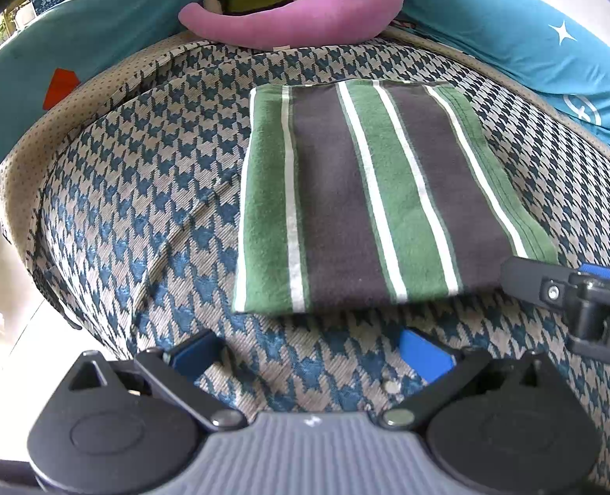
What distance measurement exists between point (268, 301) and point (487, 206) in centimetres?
14.1

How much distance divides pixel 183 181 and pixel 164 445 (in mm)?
184

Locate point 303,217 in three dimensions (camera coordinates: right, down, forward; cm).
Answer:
(-0.1, -1.6, 15.8)

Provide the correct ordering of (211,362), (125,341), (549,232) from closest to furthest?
(211,362) < (125,341) < (549,232)

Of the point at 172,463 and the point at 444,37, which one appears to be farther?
the point at 444,37

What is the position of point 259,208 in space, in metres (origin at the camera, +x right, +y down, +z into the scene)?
(-0.024, -0.021, 0.153)

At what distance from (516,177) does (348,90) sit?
0.556 ft

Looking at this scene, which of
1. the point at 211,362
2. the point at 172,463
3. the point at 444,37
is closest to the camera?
the point at 172,463

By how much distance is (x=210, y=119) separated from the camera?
0.758 feet

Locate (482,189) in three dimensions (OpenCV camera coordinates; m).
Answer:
(0.114, -0.039, 0.162)

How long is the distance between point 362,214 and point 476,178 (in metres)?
0.086

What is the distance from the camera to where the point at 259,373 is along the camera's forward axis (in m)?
0.140

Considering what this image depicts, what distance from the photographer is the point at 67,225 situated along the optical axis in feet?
0.622

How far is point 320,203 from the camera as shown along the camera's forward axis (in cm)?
16.4

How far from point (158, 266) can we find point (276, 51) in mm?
265

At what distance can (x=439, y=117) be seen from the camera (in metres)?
0.187

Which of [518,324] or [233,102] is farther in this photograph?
[233,102]

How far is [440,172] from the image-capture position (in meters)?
0.168

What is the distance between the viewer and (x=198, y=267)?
166 millimetres

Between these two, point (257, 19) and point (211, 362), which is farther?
point (257, 19)

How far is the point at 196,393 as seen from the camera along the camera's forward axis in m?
0.068

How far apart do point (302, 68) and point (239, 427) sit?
0.315m

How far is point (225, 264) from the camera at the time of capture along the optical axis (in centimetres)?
16.7
